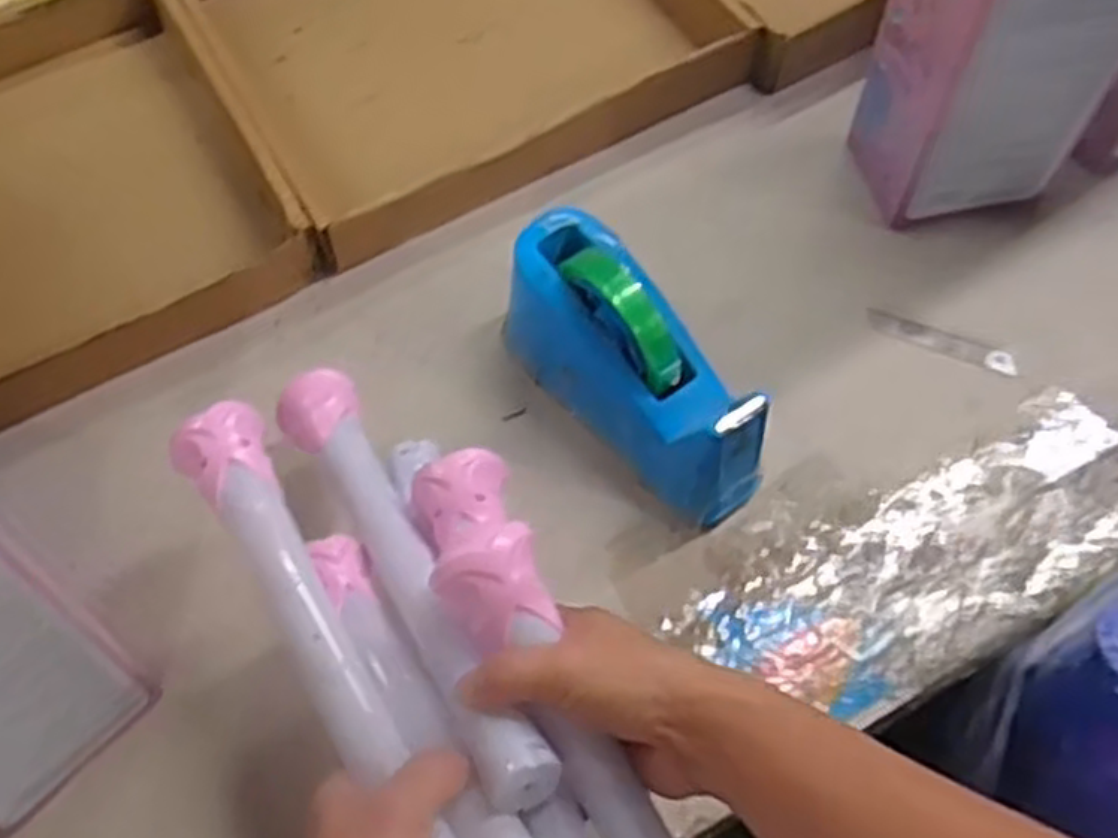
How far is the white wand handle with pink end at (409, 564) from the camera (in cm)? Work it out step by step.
Edge pixels: (300, 375), (533, 805)
Physical size ≈ 26.0 cm
Apparent size = √((533 - 300)² + (805 - 375)²) = 489 px
Focal length ≈ 1050 px
Distance from the camera = focal length · physical size / apparent size = 1050 · 26.0 / 489 = 55.8 cm
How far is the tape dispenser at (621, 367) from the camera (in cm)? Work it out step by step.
Edge pixels: (515, 240), (753, 495)
Physical size ≈ 21.9 cm
Apparent size = √((753 - 515)² + (495 - 240)²) = 349 px
Distance from the camera = focal length · physical size / apparent size = 1050 · 21.9 / 349 = 65.9 cm
